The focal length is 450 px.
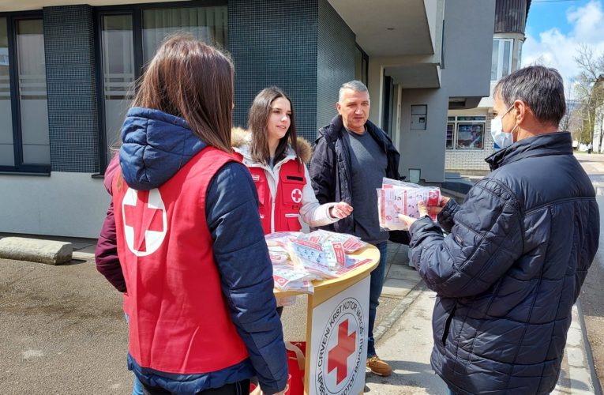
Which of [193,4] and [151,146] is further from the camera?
[193,4]

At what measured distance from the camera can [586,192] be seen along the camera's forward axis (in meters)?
1.54

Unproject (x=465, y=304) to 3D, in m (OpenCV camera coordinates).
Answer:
(0.58, 0.38, 1.61)

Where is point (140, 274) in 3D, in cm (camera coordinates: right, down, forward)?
(-47, 22, 130)

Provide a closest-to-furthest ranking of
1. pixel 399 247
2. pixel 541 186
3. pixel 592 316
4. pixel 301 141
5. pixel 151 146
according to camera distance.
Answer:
pixel 151 146 < pixel 541 186 < pixel 301 141 < pixel 592 316 < pixel 399 247

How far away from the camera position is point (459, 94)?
1412 cm

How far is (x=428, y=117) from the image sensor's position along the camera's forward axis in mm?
14102

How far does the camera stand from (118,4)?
5953 millimetres

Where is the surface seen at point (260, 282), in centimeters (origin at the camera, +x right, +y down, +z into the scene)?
(-12, 24, 127)

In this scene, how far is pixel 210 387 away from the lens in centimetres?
128

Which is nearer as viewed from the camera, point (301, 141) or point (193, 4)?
point (301, 141)

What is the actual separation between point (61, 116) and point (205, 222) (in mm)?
5925

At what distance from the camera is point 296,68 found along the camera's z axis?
5.05 metres

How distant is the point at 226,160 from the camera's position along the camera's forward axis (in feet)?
4.04

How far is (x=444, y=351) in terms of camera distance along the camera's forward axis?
5.53ft

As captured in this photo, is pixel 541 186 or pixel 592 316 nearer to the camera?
pixel 541 186

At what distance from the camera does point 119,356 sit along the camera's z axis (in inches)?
128

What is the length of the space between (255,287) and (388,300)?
140 inches

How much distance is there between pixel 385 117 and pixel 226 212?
34.8ft

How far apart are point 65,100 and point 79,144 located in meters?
0.61

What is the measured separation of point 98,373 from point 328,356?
1816 mm

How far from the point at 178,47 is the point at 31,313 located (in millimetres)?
3729

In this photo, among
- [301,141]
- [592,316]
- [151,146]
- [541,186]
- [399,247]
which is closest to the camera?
[151,146]
